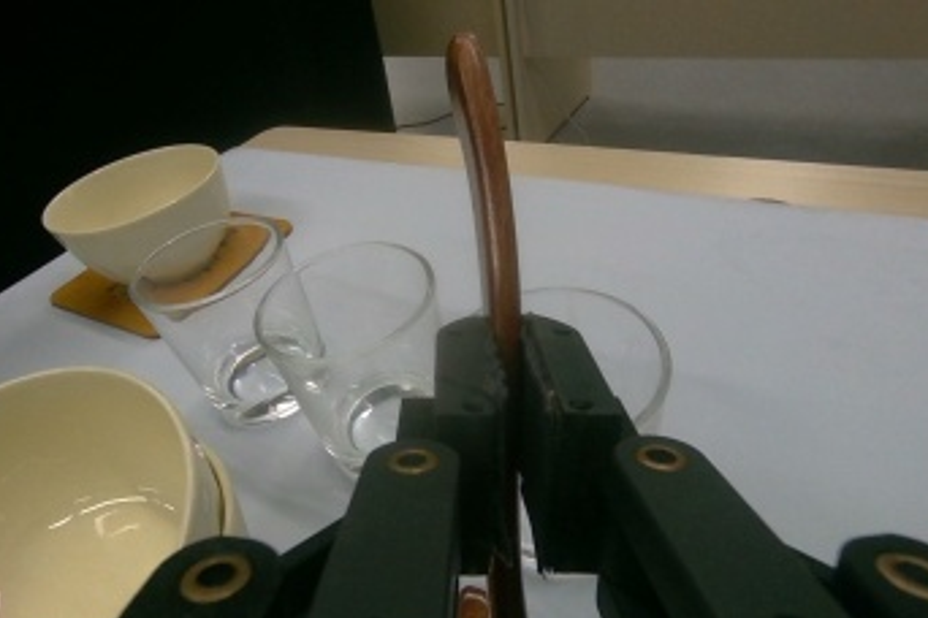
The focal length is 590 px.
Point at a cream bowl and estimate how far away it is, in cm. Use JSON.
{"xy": [145, 196], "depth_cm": 45.7}
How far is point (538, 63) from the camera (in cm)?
184.1
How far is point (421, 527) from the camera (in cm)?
5.8
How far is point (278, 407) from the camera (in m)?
0.301
